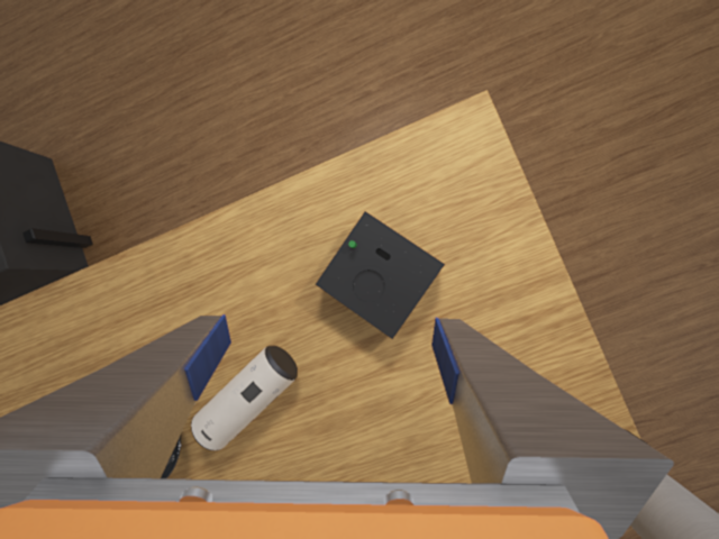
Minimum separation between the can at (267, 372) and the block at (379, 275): 0.10 m
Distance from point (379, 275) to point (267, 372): 0.17 m
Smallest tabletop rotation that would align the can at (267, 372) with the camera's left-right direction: 44°
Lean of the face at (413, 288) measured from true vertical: 90°
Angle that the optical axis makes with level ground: 84°
